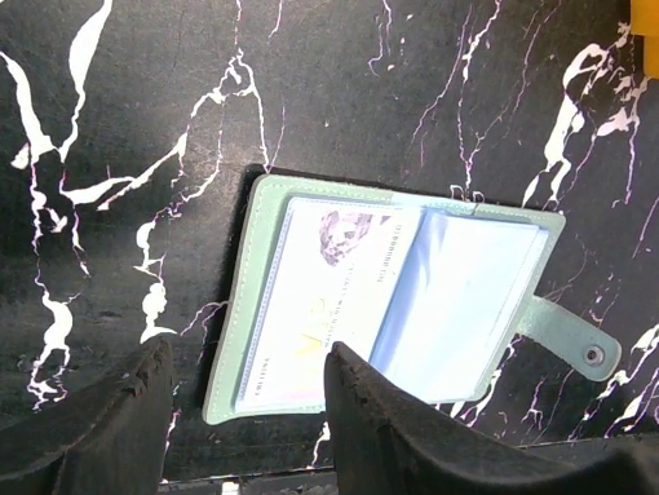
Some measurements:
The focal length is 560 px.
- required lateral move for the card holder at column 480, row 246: right
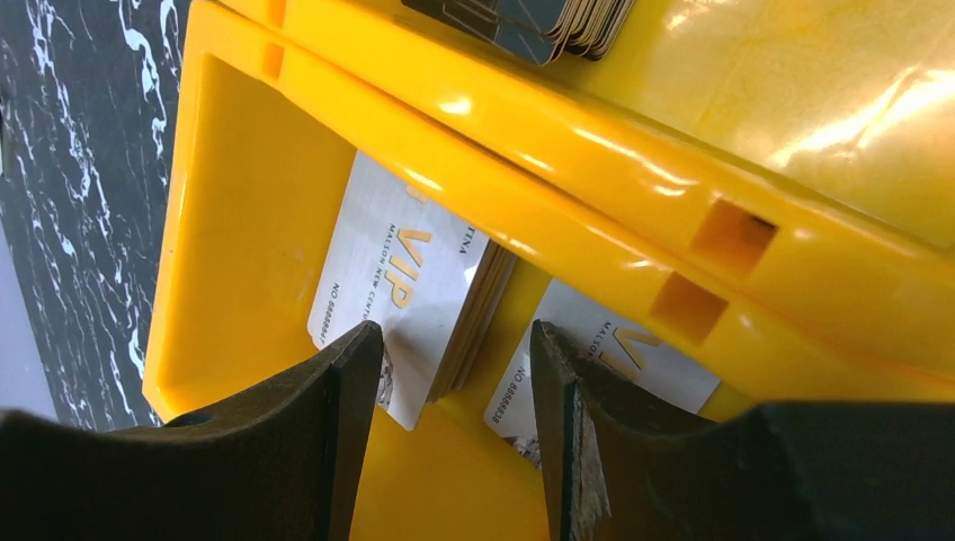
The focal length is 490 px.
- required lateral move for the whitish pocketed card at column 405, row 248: left
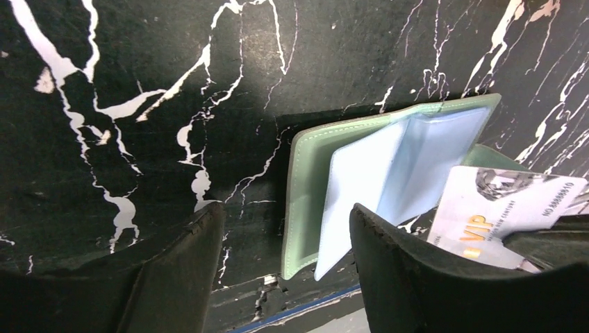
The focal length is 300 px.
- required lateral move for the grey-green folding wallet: right
